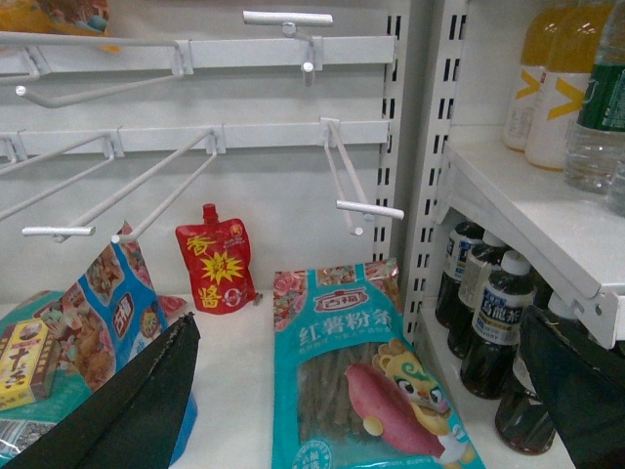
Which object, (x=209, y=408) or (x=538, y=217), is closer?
(x=538, y=217)

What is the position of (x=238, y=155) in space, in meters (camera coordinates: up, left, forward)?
(0.122, 0.114, 0.539)

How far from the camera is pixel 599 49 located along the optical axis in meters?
0.356

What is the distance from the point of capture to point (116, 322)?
0.347m

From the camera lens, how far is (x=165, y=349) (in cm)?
8.2

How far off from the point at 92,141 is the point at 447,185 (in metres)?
0.470

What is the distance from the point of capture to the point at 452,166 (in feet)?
1.716

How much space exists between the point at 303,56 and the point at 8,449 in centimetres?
50.7

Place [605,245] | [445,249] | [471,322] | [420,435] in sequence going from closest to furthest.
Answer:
[605,245], [420,435], [471,322], [445,249]

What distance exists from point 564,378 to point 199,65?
1.578ft

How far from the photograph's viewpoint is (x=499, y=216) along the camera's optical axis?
0.393 meters

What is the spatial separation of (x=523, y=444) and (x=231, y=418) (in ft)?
1.106

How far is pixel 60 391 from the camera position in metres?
0.428

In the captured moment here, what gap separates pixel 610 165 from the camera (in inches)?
14.34

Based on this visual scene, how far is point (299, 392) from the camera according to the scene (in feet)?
1.460

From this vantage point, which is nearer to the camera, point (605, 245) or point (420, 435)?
point (605, 245)

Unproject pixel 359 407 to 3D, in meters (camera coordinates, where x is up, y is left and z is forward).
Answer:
(-0.167, -0.039, 0.401)

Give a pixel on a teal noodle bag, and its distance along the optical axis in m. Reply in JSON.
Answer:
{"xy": [357, 392], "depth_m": 0.416}
